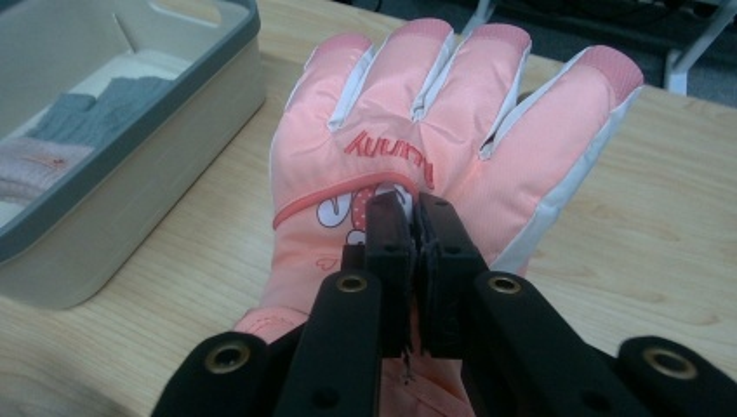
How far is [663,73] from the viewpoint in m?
1.359

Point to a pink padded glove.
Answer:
(435,112)

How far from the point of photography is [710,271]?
27.4 centimetres

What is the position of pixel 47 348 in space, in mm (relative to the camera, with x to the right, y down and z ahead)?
(-195, 86, 229)

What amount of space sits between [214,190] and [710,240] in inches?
15.28

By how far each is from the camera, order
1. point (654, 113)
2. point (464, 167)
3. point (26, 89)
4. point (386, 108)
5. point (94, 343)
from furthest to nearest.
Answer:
point (654, 113)
point (26, 89)
point (94, 343)
point (386, 108)
point (464, 167)

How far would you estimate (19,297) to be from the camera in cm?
21.5

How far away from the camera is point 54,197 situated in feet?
0.621

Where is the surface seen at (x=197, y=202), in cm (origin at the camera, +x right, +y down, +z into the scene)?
(-13.3, -0.4, 29.4)

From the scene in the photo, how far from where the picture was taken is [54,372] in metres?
0.222

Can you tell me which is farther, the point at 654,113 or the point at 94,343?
the point at 654,113

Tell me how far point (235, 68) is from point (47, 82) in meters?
0.191

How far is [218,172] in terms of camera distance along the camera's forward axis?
31.0 centimetres

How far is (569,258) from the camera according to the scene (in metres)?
0.276

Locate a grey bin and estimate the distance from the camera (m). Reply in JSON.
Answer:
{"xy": [174, 96], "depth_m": 0.239}

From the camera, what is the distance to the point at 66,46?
341 mm

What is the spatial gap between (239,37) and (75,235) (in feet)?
0.558

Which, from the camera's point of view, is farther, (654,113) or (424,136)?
(654,113)

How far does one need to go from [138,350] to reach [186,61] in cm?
28.5
